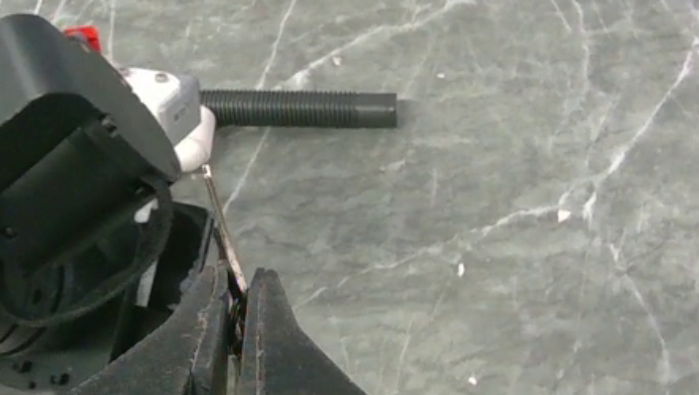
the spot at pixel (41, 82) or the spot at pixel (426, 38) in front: the spot at pixel (41, 82)
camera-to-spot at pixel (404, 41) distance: 52.4 cm
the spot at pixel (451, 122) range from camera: 48.4 cm
